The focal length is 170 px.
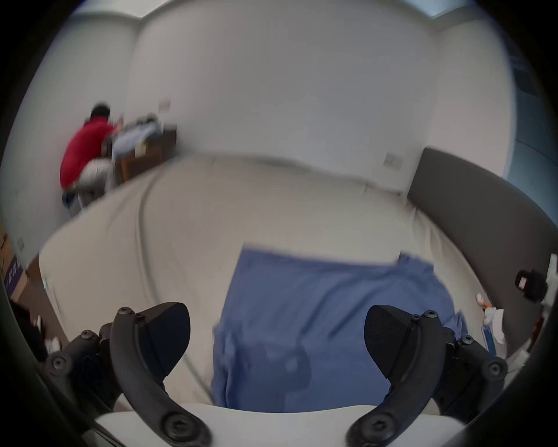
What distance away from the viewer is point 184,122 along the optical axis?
1.197 meters

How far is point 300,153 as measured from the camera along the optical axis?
1.250 metres

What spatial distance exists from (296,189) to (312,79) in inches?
35.78

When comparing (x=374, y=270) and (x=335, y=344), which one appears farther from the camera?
(x=374, y=270)

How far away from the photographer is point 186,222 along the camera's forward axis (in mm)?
496

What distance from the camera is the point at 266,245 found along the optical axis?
466mm

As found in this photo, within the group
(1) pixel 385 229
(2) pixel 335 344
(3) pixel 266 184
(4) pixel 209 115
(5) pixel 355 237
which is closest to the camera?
(2) pixel 335 344

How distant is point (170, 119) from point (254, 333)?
1853mm

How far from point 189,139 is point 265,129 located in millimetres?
751

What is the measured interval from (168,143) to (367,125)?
5.644ft

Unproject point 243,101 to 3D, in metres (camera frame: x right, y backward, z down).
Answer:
(-0.290, -1.070, -0.986)

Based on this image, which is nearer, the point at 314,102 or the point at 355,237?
the point at 355,237

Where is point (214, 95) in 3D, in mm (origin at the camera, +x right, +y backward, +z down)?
(-547, -1053, -1087)

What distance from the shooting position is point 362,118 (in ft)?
3.282

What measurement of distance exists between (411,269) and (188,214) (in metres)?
0.789

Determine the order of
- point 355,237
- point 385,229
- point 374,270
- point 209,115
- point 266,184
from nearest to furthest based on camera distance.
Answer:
1. point 374,270
2. point 355,237
3. point 385,229
4. point 266,184
5. point 209,115

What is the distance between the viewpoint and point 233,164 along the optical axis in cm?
110.3

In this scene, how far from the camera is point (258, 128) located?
1.182 meters

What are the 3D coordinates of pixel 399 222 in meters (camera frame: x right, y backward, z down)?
(0.646, -0.743, -0.012)

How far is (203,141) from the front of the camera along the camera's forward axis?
128.9 cm

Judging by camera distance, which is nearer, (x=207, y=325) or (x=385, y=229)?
(x=207, y=325)

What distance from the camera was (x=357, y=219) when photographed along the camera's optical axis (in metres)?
0.685

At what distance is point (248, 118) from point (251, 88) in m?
0.261
